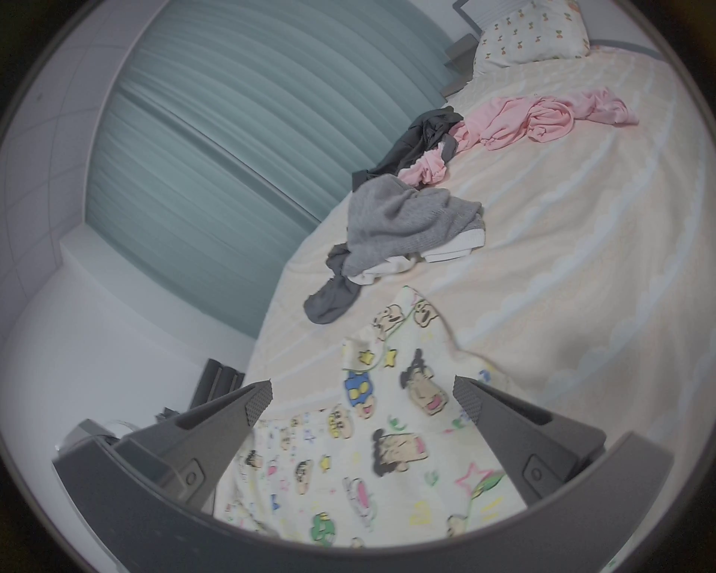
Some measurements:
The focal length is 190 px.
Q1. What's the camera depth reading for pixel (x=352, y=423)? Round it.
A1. 20 cm

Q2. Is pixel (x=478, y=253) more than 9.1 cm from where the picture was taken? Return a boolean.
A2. true

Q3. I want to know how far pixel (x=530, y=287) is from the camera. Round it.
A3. 13 cm

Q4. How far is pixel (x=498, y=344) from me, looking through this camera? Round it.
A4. 14 cm

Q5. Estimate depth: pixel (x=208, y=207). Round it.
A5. 124 cm

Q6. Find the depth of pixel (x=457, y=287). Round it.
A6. 20 cm

